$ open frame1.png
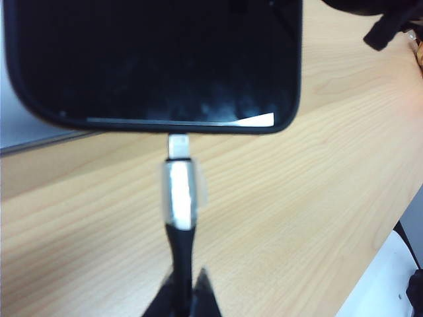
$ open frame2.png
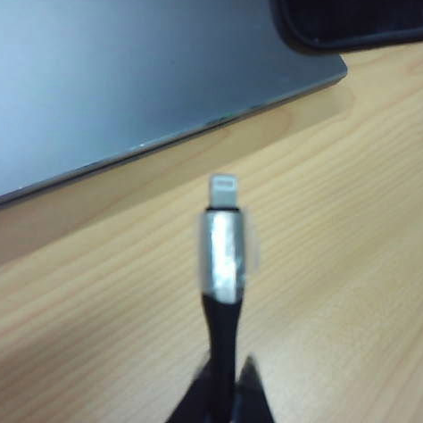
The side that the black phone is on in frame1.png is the left.
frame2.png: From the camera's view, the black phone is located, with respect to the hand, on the right.
